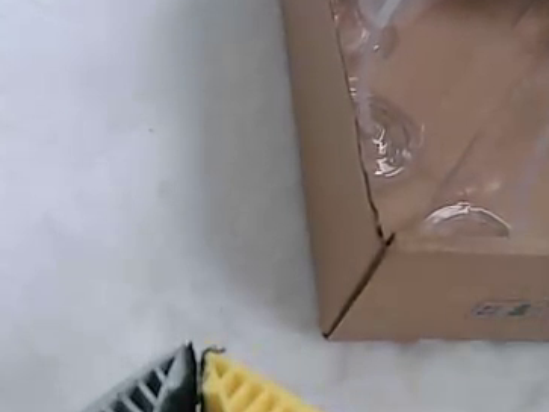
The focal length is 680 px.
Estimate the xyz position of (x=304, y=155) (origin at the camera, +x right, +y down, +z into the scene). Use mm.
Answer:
(10, -16, 220)

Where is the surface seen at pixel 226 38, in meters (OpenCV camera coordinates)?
(-0.018, -0.061, 0.256)

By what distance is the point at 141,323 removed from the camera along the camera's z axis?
0.592 ft

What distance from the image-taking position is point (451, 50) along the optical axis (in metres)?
0.269

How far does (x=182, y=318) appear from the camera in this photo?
184 millimetres

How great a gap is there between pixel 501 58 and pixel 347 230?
0.139m

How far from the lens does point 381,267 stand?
0.501 feet

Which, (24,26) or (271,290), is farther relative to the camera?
(24,26)

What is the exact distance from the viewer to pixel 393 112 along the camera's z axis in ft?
0.806

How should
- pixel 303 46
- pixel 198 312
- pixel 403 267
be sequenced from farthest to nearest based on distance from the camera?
1. pixel 303 46
2. pixel 198 312
3. pixel 403 267

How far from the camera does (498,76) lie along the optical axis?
266 mm

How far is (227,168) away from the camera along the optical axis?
21.9 cm

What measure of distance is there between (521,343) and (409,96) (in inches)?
3.92

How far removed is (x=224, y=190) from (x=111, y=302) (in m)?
0.052

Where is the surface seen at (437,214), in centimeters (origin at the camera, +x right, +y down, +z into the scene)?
(5.2, 0.3, 21.8)

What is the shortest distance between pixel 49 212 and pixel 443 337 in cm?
11.8

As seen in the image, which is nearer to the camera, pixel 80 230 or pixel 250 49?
pixel 80 230

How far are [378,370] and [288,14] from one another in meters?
0.134

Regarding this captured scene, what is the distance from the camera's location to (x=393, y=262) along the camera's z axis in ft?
0.496

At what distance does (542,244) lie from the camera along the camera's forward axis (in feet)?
0.500

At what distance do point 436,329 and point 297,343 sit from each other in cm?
3.8

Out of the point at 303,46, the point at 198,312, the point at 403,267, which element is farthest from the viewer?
the point at 303,46
